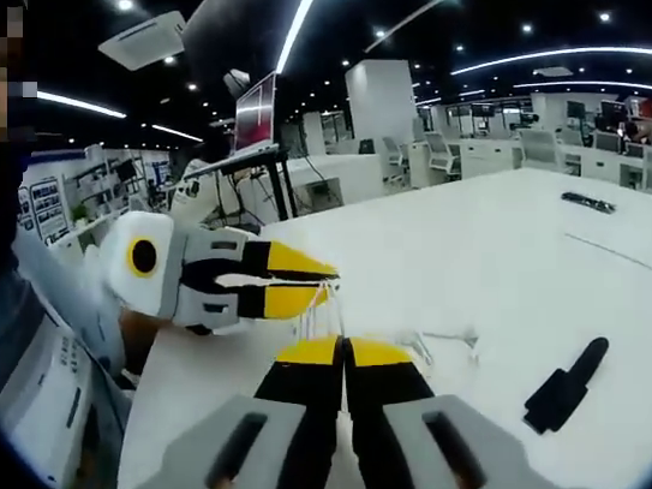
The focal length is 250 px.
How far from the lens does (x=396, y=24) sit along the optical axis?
2673 millimetres

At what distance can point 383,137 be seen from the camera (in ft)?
13.881

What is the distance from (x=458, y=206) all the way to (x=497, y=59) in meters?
5.466

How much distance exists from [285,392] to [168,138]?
6391mm

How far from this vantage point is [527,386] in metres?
0.110

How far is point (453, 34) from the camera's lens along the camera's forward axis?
273.4 centimetres

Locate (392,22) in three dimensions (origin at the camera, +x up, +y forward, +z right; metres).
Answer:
(3.369, 2.624, 0.944)

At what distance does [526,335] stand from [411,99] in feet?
16.753

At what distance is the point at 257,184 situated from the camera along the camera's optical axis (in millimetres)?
1848

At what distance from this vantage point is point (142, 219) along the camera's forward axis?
0.132 m

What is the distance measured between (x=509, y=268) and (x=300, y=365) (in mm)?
269

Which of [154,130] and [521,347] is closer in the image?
[521,347]

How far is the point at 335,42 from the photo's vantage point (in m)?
3.313

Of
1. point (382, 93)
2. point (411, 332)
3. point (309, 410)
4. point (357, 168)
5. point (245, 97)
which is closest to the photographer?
point (309, 410)

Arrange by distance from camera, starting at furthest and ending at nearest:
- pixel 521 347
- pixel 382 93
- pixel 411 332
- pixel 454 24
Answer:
pixel 382 93
pixel 454 24
pixel 411 332
pixel 521 347

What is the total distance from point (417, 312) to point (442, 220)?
25.9cm

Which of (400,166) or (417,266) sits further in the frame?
(400,166)

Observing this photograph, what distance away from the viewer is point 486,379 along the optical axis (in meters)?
0.132

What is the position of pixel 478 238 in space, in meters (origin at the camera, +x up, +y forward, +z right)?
(0.006, 0.326, 0.226)

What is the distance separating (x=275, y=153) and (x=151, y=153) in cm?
576.0

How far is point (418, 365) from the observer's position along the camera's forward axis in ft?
0.544

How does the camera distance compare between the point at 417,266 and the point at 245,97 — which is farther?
the point at 245,97

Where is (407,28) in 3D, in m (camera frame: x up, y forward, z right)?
(3.454, 2.773, 1.251)
